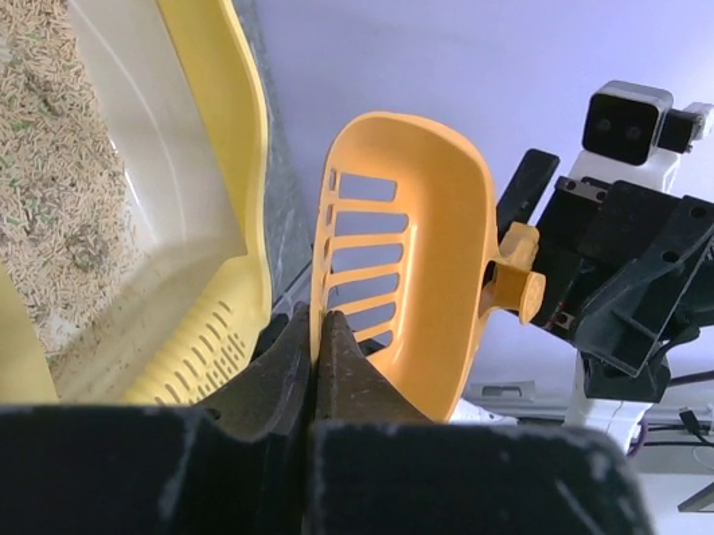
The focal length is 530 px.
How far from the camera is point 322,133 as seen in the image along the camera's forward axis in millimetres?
761

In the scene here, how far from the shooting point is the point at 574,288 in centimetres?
31.3

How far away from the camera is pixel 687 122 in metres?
0.30

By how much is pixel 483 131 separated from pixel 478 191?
0.56 metres

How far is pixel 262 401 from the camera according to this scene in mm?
81

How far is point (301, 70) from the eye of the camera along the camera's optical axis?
0.73 metres

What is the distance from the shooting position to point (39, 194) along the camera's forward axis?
332mm

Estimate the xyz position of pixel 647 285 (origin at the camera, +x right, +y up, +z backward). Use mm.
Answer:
(154, -10, -281)

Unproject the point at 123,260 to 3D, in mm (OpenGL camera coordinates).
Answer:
(-187, 6, -415)

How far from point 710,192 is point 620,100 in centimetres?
47.3

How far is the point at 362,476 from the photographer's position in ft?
0.10

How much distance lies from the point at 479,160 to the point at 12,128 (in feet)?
0.99

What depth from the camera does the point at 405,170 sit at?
0.589 feet

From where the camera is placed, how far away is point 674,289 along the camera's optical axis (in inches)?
11.00

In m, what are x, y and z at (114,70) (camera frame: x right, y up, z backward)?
(-0.179, 0.146, -0.380)

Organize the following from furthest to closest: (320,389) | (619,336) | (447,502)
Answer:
1. (619,336)
2. (320,389)
3. (447,502)

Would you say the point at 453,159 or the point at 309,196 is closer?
the point at 453,159

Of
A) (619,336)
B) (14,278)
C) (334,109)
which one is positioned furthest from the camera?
(334,109)

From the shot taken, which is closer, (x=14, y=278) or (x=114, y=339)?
(x=14, y=278)

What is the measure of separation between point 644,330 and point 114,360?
36.1cm

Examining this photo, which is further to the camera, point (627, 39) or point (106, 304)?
point (627, 39)

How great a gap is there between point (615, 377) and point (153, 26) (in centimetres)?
42.5

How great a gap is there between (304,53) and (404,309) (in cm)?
61.2
